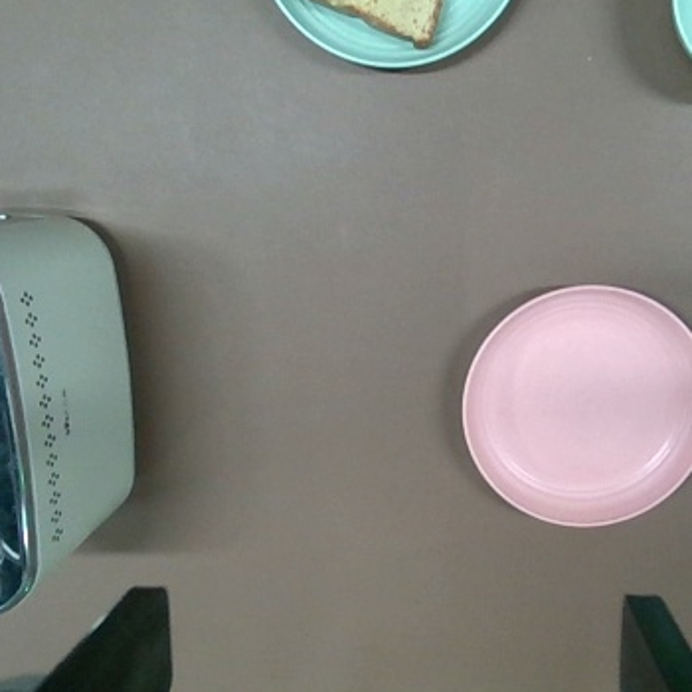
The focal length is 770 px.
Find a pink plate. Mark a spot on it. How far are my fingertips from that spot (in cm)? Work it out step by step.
Where the fingertips would meet: at (397, 636), depth ~ 16.4 cm
Pink plate: at (590, 402), depth ~ 62.6 cm
Ahead = object depth - fingertip depth = 62.6 - 16.4 = 46.2 cm
Right of the fingertips ~ 12.9 cm
Down from the fingertips ~ -1.7 cm
Total distance = sqrt(ahead**2 + right**2 + down**2) = sqrt(46.2**2 + 12.9**2 + (-1.7)**2) = 48.0 cm
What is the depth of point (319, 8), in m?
0.562
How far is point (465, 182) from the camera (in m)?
0.595
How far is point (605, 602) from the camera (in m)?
0.663
